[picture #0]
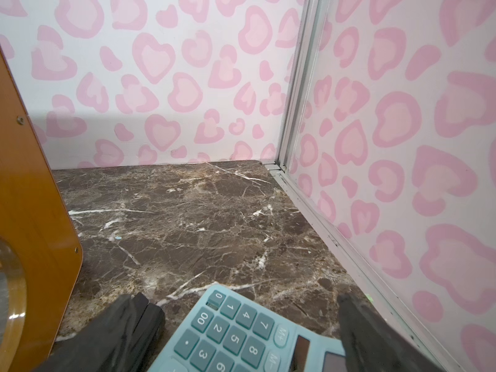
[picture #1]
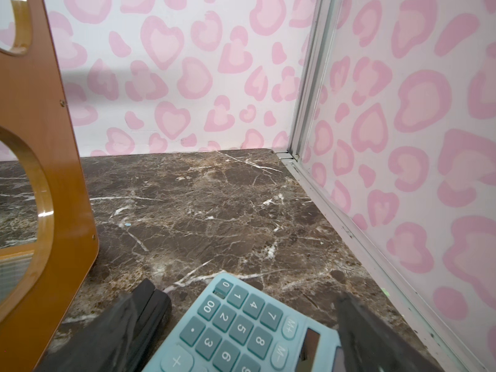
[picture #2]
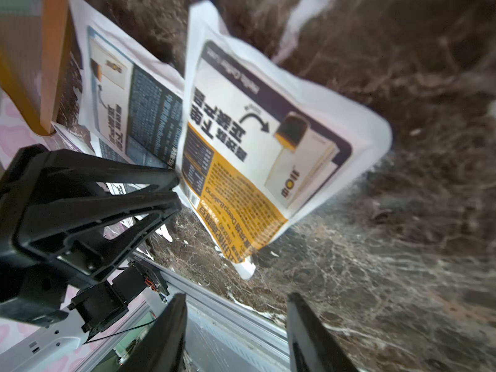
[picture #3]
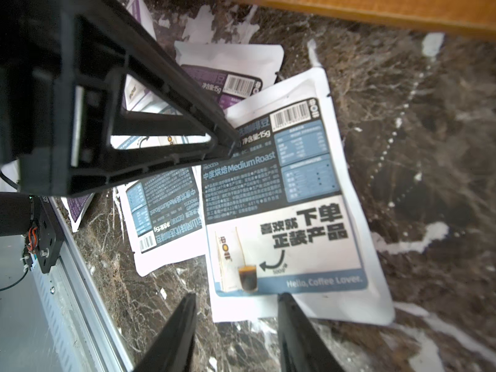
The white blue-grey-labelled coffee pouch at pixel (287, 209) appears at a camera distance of 4.7 inches.
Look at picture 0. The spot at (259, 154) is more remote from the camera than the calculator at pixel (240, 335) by 15.1 inches.
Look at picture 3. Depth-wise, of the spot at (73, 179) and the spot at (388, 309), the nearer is the spot at (73, 179).
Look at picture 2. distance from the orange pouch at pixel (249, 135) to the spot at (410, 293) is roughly 4.3 inches
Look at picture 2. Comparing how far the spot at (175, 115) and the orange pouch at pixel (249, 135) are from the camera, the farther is the spot at (175, 115).
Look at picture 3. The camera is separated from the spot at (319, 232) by 4.5 inches.
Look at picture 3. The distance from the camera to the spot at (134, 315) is 7.6 inches.
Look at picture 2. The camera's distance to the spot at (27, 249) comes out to 4.0 inches.
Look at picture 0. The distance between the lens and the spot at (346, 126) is 15.1 inches.
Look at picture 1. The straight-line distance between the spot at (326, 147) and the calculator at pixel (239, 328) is 15.0 inches.
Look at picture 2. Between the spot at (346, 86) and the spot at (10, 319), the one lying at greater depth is the spot at (10, 319).
